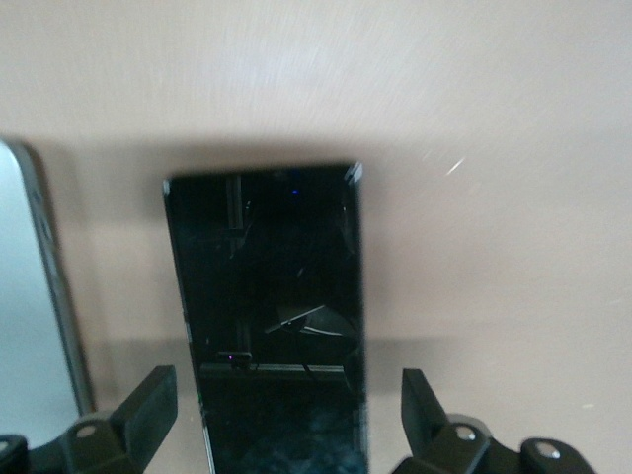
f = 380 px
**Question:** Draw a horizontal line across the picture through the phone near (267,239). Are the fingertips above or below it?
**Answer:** below

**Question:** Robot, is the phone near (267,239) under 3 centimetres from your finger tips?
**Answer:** no

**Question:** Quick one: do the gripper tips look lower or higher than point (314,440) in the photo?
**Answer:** higher

